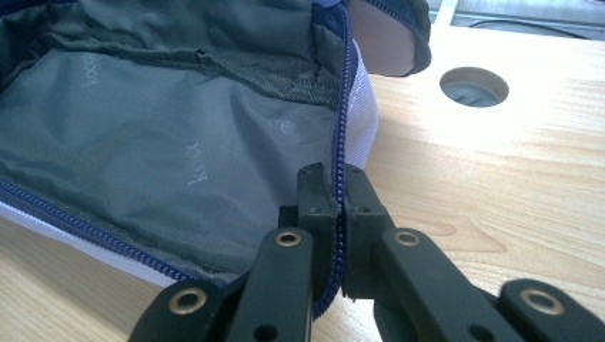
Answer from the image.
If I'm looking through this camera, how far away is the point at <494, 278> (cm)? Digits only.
15.8
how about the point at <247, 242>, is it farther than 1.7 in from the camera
yes
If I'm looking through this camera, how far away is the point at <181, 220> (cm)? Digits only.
10.4
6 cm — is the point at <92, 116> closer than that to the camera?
no
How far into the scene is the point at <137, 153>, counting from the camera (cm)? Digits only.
12.6
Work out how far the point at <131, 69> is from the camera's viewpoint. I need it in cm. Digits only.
16.3
